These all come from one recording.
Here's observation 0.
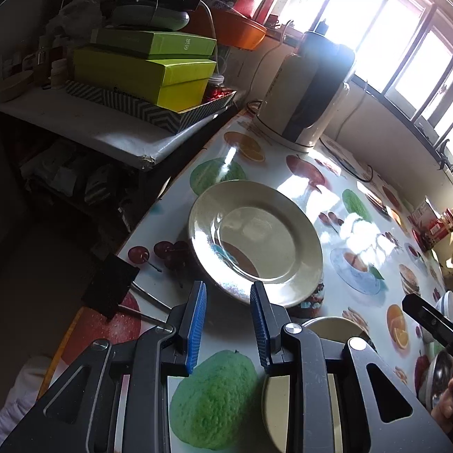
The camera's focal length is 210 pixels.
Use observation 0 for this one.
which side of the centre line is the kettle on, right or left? right
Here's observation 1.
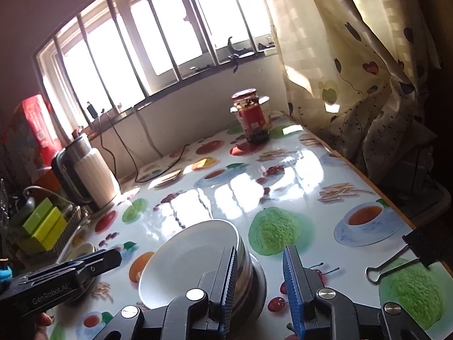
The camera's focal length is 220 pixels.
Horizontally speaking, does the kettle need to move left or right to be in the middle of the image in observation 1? right
